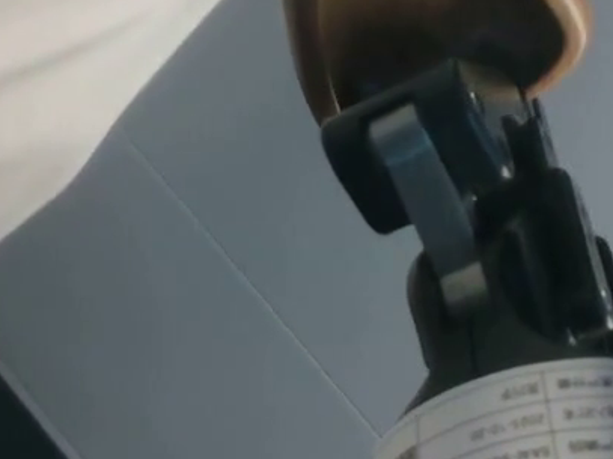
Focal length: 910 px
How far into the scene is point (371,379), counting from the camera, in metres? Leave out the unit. 1.320
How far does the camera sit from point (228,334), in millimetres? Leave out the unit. 1383
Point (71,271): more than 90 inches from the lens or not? nope
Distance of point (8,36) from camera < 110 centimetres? yep
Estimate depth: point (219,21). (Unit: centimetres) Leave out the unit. 132.9
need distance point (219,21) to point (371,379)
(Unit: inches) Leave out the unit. 22.0
